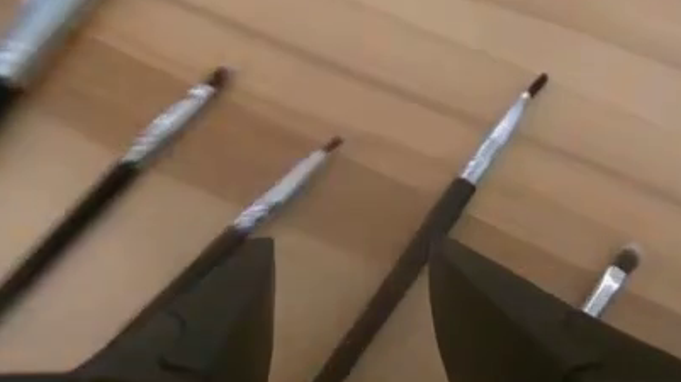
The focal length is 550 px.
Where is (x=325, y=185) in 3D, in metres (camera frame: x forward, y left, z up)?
(0.150, 0.004, 0.002)

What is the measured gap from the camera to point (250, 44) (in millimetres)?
161

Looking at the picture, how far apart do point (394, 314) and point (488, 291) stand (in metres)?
0.060

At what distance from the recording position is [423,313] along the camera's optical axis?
0.462ft

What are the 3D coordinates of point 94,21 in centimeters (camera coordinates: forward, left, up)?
(16.3, 7.6, 5.2)

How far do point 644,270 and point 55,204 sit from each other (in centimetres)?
15.6

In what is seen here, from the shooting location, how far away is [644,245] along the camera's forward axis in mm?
145

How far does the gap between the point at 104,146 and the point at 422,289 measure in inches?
3.77

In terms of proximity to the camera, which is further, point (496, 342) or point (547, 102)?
point (547, 102)

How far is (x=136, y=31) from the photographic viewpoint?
162 millimetres

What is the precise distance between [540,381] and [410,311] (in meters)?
0.072

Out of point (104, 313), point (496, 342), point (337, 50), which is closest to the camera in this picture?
point (496, 342)

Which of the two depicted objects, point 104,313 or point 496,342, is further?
point 104,313

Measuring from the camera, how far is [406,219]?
14.7 centimetres

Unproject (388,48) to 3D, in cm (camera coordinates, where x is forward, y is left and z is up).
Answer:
(16.1, -1.4, 4.2)

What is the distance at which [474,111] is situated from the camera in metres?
0.155

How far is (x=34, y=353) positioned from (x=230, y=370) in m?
0.098

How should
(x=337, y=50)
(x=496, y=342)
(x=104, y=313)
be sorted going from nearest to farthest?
(x=496, y=342)
(x=104, y=313)
(x=337, y=50)

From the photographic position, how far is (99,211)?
0.147m

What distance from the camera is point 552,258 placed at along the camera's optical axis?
14.4 cm

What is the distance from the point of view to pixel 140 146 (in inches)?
5.97

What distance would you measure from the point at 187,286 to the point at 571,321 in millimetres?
98

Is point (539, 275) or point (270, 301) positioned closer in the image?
point (270, 301)
